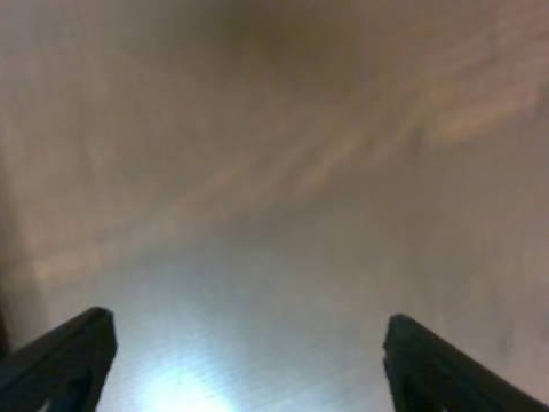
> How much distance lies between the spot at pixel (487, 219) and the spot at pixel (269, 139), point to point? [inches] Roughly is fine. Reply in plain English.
It comes to 7 inches.
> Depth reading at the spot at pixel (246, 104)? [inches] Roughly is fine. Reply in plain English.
12 inches or so.
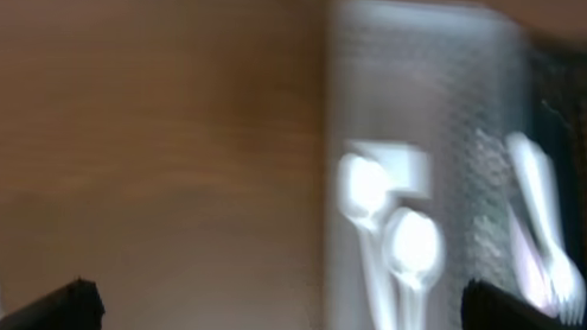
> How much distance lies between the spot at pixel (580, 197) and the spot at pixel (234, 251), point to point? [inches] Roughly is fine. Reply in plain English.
It comes to 13 inches.
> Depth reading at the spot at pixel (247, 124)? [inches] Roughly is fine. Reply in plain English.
15 inches or so.
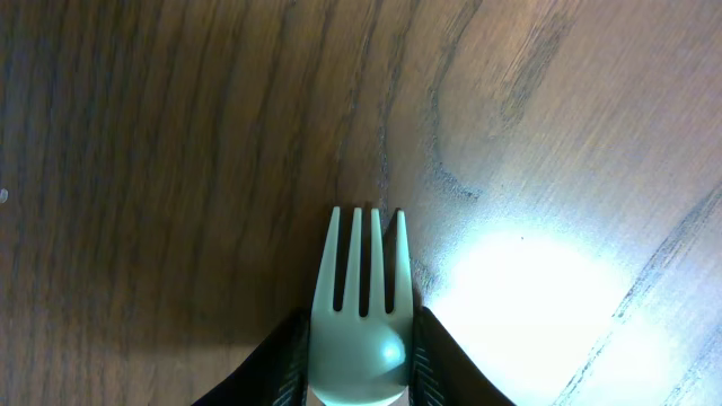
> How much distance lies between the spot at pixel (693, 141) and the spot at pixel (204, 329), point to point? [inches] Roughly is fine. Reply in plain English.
It comes to 5 inches.
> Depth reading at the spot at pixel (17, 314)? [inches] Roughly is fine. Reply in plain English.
4 inches or so.
